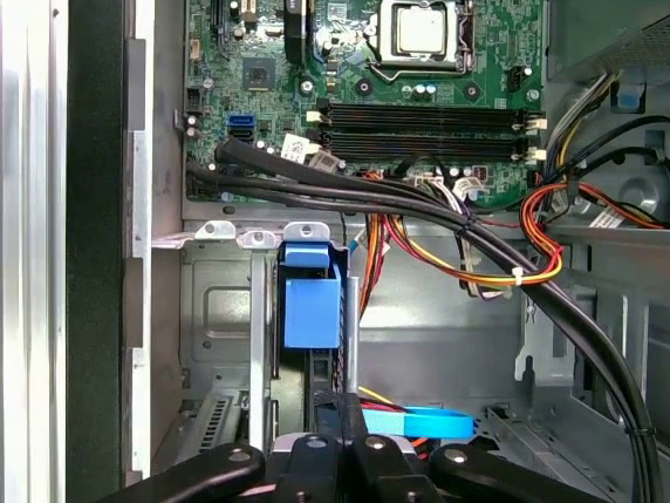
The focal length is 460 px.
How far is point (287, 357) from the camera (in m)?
0.18
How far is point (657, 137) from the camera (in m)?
0.34
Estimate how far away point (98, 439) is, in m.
0.16
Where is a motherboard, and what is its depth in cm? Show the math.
Position in the image: (344, 56)
Opposite edges: (185, 73), (541, 73)
Apparent size = 541 - 185 = 356 px
Actual size ≈ 24.7 cm
Depth = focal length · actual size / apparent size = 460 · 24.7 / 356 = 31.9 cm
